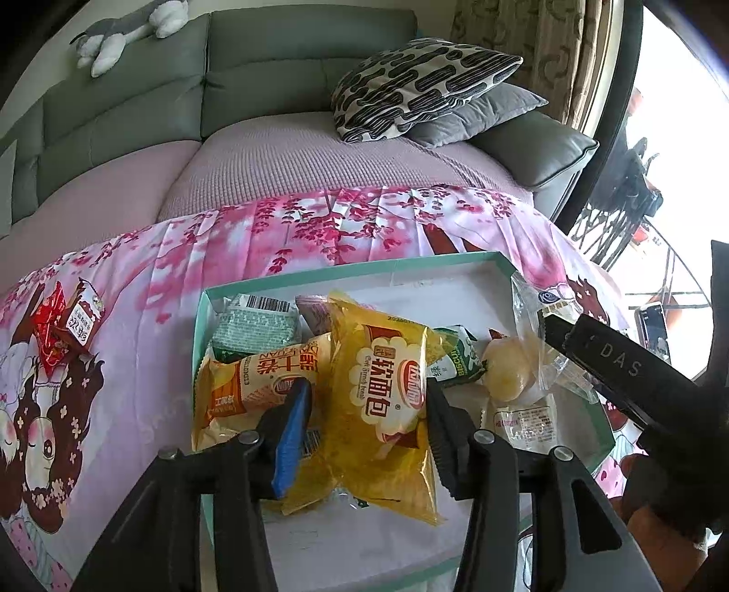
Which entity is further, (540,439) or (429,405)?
(540,439)

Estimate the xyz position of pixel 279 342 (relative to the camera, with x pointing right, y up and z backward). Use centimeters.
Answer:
(-5.6, -1.9, -18.2)

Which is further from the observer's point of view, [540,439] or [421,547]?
[540,439]

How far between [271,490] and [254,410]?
0.078 m

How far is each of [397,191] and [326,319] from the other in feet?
0.937

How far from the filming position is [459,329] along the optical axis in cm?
20.1

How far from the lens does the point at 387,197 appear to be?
0.367 meters

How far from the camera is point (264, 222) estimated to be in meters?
0.302

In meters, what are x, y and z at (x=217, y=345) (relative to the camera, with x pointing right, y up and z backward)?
(-0.100, -0.022, -0.173)

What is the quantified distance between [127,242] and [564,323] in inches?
18.44

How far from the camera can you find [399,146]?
0.480 metres

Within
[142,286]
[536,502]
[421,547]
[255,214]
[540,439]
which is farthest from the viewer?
[255,214]

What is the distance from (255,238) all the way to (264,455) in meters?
0.263

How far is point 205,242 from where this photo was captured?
278mm

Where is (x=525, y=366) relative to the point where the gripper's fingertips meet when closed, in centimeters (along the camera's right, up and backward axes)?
(11.1, -0.1, -3.6)

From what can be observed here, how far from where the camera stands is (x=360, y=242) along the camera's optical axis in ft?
0.971

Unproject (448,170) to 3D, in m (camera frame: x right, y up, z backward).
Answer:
(0.164, 0.278, -0.473)

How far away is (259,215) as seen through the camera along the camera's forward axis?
0.313 m

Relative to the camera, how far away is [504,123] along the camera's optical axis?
20.37 inches

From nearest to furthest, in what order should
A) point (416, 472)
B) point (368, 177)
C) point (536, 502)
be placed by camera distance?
point (536, 502), point (416, 472), point (368, 177)

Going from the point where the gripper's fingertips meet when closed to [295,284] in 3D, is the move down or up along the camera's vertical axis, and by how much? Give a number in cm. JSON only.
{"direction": "up", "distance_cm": 6.0}

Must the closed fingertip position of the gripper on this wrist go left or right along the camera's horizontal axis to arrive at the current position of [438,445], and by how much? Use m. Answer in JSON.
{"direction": "right", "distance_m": 0.025}

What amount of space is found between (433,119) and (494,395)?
0.551 m

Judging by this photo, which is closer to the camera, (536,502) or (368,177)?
(536,502)

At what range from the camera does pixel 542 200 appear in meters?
0.579

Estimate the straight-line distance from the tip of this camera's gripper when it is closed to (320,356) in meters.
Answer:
0.030

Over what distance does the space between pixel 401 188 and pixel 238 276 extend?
0.276 m
